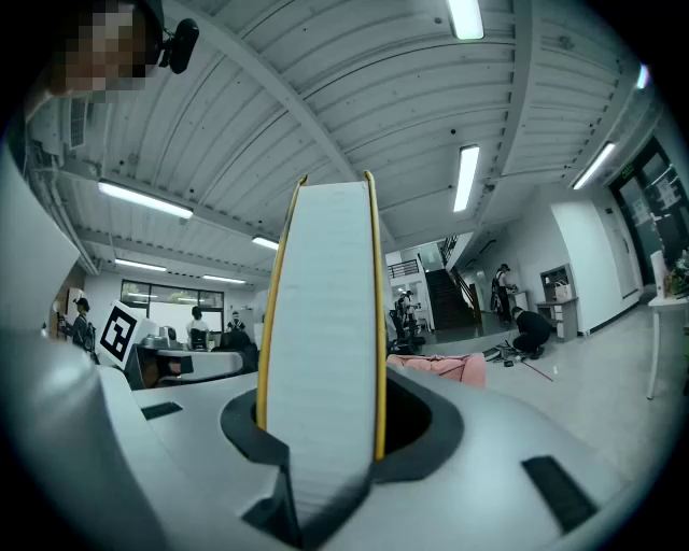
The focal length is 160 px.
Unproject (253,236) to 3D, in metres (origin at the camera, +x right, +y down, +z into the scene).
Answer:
(-1.520, -0.739, 2.446)

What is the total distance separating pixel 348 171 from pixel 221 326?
5546 millimetres

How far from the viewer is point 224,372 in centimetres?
14.4

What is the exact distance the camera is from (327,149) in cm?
128.1

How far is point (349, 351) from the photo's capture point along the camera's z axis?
0.217ft

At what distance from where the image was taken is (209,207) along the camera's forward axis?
181.3 centimetres

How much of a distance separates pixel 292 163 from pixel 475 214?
359.8 cm

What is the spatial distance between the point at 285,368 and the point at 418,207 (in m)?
3.153

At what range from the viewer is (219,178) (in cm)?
143.7

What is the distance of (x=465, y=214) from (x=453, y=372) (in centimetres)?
345.2

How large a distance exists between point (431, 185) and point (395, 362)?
8.027ft

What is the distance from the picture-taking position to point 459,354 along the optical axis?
9.122 ft

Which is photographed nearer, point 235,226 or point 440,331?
point 235,226

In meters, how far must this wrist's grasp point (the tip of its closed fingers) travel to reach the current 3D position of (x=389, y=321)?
3.502

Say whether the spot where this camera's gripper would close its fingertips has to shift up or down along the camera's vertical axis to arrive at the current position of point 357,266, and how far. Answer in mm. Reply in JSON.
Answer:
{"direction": "up", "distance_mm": 60}

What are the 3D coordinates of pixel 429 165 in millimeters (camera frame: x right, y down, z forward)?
(1091, -1496, 1700)

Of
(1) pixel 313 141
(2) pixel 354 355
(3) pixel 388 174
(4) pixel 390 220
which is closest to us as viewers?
(2) pixel 354 355

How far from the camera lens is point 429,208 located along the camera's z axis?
262.6 cm

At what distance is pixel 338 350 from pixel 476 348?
157.74 inches

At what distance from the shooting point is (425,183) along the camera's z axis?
2.026 meters

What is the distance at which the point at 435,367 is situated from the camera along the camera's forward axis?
82.0 centimetres

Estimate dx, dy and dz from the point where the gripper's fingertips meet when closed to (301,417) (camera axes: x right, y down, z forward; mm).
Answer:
(-11, 6, -50)

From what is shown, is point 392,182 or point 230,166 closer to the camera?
point 230,166

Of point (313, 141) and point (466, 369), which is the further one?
point (313, 141)

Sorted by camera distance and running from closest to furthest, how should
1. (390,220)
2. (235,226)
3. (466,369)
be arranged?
(466,369)
(235,226)
(390,220)

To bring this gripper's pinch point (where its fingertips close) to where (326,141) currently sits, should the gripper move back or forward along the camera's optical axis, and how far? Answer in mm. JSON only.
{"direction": "forward", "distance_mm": 1096}

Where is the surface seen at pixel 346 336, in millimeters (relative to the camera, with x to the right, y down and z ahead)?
(1, 24, 69)
